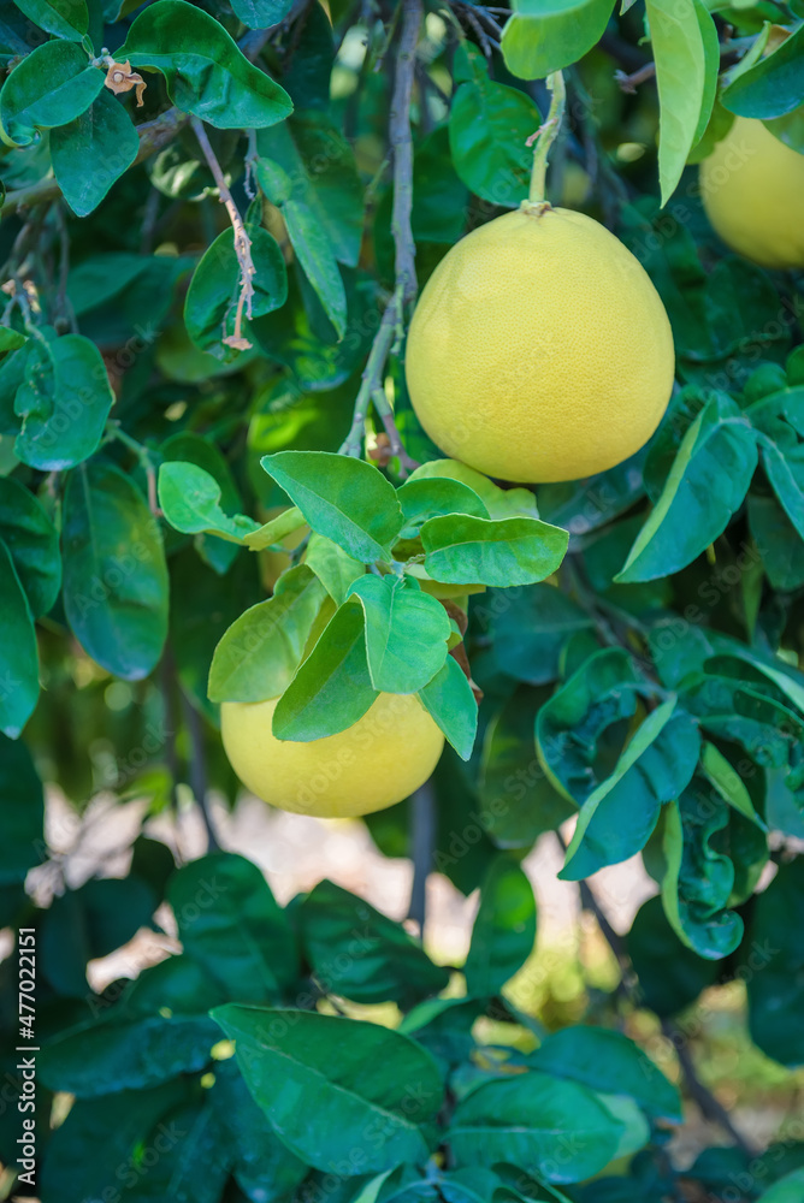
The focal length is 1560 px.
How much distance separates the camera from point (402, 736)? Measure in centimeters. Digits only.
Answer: 82.8
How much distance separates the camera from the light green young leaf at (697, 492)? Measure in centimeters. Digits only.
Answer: 87.3
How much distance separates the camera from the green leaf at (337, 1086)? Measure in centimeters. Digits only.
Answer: 90.2
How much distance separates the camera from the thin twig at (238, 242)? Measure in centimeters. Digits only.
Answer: 82.8
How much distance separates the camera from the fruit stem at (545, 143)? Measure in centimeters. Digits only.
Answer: 82.9
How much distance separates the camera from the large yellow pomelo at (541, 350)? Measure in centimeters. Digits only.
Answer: 79.6
